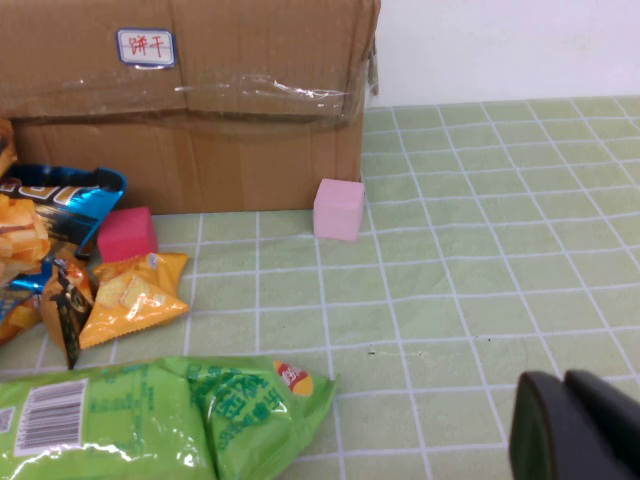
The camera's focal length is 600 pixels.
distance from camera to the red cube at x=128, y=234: 18.3 inches.
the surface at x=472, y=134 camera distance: 25.7 inches.
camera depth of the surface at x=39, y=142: 18.9 inches.
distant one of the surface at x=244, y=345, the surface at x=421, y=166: The surface at x=421, y=166.
